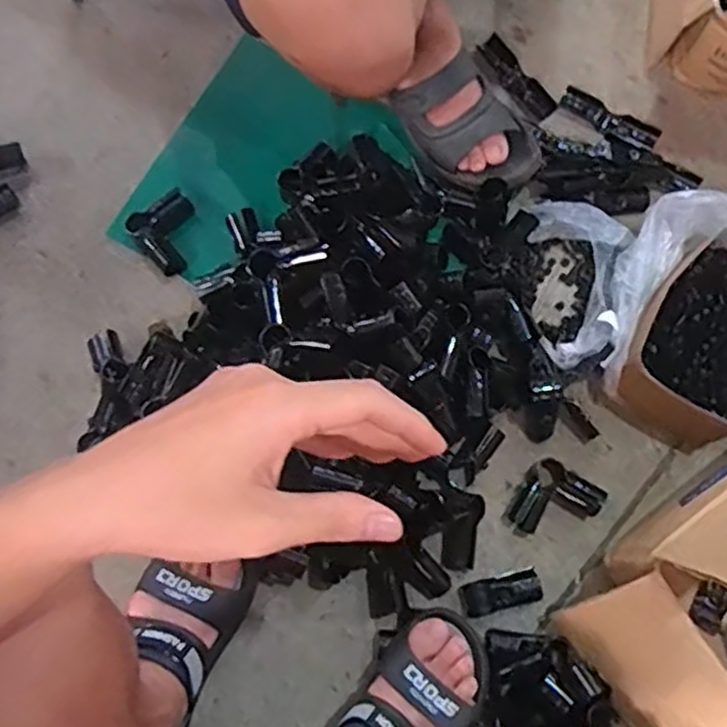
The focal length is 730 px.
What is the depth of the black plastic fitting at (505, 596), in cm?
78.5
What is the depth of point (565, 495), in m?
0.792
